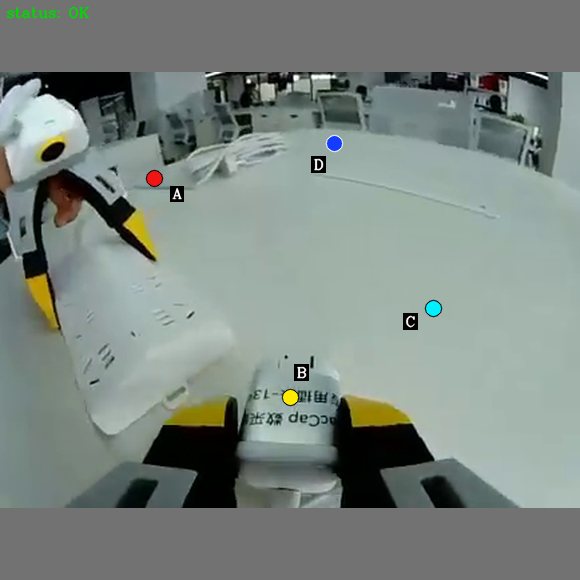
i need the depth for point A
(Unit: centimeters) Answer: 52.3 cm.
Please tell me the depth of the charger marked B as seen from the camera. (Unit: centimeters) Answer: 9.6 cm.
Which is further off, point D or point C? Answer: Point D.
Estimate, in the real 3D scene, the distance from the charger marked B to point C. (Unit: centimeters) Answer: 12.7 cm.
